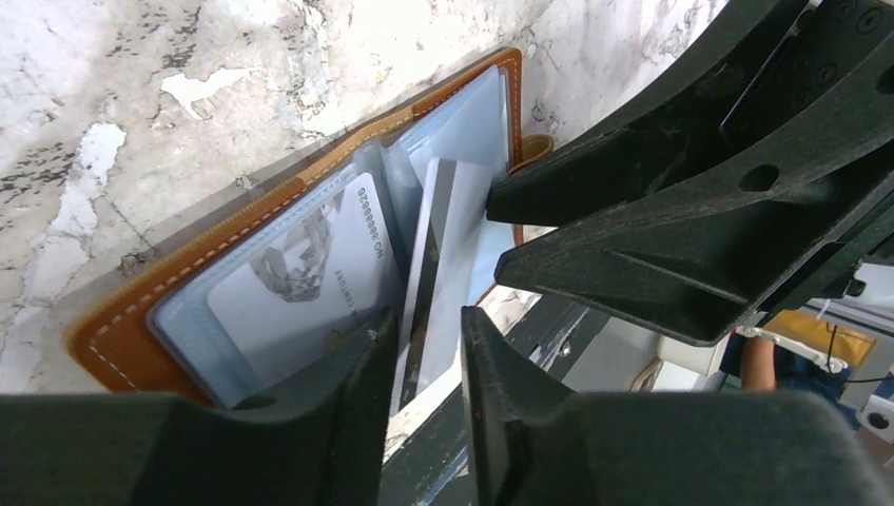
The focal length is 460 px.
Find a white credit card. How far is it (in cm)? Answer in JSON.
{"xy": [293, 300], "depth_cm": 12.0}
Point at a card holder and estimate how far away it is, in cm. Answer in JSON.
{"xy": [116, 348], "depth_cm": 9.4}
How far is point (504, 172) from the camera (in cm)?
18.7
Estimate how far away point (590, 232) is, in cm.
14.1
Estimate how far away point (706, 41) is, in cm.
15.5
